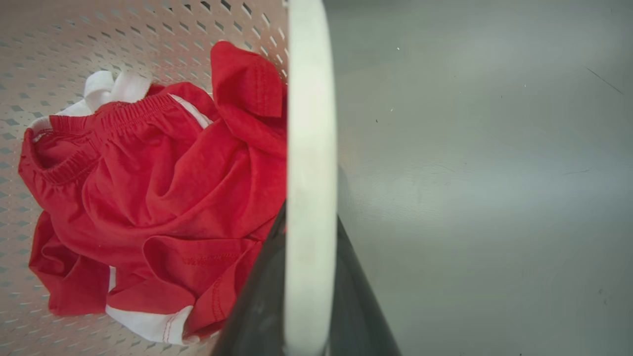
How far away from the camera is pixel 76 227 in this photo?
19.1cm

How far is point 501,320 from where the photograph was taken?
0.189 m

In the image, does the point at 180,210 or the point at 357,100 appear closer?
the point at 180,210

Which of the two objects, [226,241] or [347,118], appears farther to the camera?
[347,118]

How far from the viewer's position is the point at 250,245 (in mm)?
175

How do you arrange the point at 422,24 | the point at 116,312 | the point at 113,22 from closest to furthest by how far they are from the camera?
the point at 113,22 → the point at 116,312 → the point at 422,24

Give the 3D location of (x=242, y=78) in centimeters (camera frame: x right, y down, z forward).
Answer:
(-4.6, -7.3, 14.8)

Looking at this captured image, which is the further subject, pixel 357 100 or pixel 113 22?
pixel 357 100

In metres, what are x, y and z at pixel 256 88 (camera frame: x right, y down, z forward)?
(-0.038, -0.069, 0.154)

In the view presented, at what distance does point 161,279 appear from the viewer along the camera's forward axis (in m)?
0.164

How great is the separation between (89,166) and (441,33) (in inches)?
12.00

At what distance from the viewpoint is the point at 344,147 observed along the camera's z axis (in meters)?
0.210

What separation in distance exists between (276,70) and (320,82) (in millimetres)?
109

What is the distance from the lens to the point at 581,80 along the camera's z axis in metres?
0.182

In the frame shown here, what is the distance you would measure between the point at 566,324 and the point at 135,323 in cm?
32.3

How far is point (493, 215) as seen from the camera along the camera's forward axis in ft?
0.629

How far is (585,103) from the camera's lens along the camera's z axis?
18.1cm

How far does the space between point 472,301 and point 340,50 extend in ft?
0.781

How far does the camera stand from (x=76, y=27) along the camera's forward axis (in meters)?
0.149

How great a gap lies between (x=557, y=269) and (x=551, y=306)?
3.0 cm

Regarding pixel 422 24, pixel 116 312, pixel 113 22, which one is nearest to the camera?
pixel 113 22

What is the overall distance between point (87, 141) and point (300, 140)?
21.0 centimetres

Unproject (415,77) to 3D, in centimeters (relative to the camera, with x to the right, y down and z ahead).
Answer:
(8.3, -10.2, 20.4)
